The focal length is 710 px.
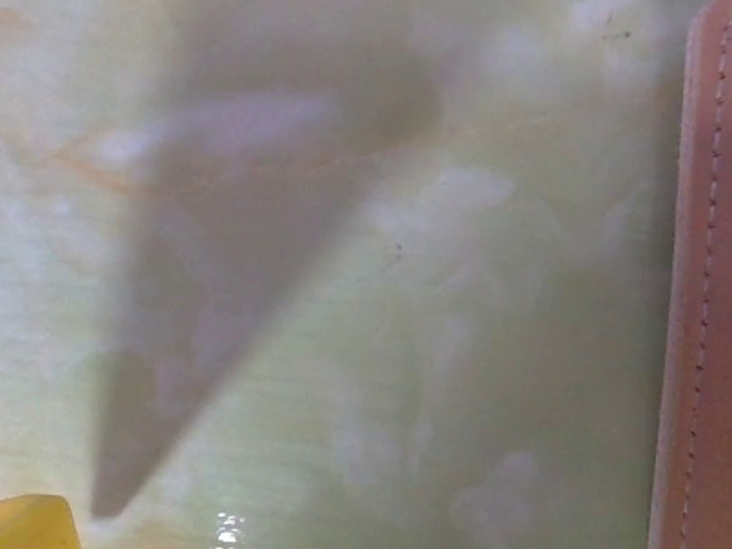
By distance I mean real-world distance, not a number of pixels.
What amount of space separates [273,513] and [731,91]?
82 mm

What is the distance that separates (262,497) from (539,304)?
0.150 ft

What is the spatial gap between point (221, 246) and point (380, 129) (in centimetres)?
2.6

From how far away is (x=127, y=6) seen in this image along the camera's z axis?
0.093 meters

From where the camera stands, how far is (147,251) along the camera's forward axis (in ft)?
0.315

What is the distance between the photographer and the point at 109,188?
9.6cm

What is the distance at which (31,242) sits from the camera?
0.319 feet

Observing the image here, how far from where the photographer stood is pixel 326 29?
9.1 cm

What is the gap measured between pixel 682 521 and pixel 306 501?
51 millimetres

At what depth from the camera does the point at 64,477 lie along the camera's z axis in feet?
0.330

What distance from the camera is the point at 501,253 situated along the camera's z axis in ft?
0.302

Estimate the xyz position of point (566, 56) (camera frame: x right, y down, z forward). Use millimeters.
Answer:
(26, -28, 89)

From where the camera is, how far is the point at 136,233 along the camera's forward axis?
96mm

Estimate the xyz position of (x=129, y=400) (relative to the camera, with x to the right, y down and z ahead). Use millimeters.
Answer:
(-32, 17, 98)

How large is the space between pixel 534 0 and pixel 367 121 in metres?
0.026

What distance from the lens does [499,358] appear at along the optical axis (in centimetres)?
9.3

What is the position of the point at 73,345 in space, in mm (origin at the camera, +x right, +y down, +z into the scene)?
(-39, 10, 98)
